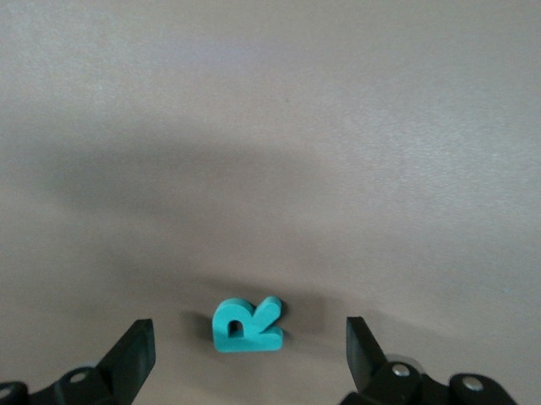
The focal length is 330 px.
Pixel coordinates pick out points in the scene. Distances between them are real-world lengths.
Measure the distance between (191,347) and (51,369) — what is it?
0.08 meters

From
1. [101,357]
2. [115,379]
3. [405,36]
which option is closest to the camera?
[115,379]

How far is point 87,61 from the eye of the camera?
151 mm

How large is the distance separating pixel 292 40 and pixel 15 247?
169mm

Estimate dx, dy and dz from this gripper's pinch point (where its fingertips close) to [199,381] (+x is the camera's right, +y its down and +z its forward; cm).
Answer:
(-2.8, 3.4, 0.7)

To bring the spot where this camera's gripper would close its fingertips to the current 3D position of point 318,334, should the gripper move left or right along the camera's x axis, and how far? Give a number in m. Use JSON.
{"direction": "right", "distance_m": 0.034}

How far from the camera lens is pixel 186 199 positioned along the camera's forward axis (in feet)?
0.52

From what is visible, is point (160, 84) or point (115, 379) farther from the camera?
point (160, 84)

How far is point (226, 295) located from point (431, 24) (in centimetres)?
15.9

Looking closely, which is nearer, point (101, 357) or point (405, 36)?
point (405, 36)

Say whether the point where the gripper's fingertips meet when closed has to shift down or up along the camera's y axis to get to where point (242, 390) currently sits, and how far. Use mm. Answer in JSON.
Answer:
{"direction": "down", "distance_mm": 38}

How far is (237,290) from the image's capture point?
0.536ft

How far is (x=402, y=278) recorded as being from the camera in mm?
160

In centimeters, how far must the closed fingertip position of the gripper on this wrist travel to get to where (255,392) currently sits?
4.0

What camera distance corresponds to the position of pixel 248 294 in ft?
0.54

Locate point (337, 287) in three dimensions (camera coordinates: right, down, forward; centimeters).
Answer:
(3.2, 4.1, 16.2)

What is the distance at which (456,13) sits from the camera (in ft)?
0.47

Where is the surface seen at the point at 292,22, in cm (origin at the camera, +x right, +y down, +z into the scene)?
(0.9, -8.2, 14.7)

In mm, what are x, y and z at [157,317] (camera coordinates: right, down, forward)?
(-59, 58, 166)

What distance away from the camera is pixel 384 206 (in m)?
0.16

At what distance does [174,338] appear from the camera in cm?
16.8

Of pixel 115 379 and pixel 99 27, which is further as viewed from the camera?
pixel 99 27

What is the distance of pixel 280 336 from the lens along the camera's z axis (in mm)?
160

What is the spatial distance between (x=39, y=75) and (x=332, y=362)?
20.0 centimetres

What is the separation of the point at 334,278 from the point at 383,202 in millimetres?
44

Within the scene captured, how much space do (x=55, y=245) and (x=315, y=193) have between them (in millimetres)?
132

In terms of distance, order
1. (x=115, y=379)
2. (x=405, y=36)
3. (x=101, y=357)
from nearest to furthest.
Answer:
(x=115, y=379), (x=405, y=36), (x=101, y=357)
